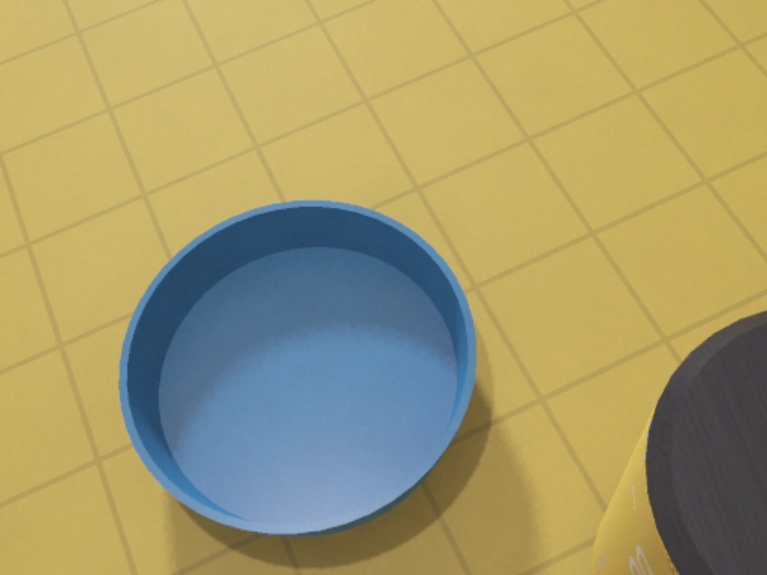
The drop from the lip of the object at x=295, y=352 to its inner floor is 2.0 cm.
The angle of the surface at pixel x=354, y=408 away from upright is 90°.
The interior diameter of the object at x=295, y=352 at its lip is 10.4 cm.
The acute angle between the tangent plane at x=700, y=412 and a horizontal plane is 0°.
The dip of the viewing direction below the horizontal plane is 62°.
